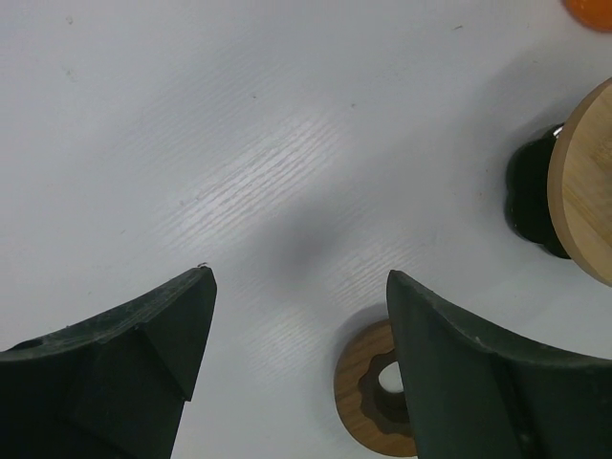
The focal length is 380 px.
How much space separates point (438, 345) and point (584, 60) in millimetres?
286

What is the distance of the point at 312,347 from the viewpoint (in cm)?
28.1

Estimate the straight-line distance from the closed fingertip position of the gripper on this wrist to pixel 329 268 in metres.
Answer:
0.127

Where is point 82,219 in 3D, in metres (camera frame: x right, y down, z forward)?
(-0.164, -0.010, 0.267)

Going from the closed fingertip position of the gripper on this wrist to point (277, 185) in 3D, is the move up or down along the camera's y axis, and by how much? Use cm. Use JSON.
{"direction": "up", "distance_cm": 5.0}

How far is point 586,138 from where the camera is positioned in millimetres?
176

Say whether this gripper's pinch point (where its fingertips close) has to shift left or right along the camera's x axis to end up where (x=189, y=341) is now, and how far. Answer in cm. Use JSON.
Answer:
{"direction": "left", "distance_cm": 3.5}

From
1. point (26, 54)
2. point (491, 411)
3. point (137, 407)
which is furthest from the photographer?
point (26, 54)

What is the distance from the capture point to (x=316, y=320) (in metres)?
0.279

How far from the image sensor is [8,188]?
0.264 m

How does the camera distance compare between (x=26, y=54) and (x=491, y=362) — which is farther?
(x=26, y=54)

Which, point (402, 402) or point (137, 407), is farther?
point (402, 402)

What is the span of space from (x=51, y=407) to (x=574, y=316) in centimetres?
33.3

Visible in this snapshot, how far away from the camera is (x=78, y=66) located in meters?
0.257

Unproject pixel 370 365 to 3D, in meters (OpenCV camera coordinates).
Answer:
(0.041, 0.091, 0.256)

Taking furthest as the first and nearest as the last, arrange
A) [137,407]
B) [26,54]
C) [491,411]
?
[26,54] → [137,407] → [491,411]

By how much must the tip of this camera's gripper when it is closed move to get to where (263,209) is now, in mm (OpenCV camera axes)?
(-29, -33, 120)

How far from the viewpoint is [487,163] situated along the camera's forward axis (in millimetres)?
270

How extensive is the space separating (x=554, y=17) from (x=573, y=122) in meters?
0.135

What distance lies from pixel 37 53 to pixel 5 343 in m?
0.211

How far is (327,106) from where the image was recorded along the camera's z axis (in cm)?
26.3

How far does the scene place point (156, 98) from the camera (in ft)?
0.853

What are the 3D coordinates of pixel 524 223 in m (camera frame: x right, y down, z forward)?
(0.155, -0.007, 0.269)

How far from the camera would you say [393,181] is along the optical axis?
0.270m

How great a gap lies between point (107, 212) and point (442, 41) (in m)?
0.267

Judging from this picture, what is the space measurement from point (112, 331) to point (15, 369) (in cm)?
3.2
